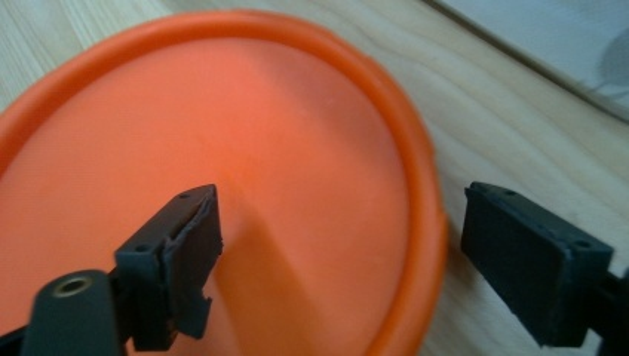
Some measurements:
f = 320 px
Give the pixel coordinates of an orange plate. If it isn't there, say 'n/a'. (224, 169)
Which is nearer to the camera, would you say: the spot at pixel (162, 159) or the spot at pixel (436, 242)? The spot at pixel (436, 242)
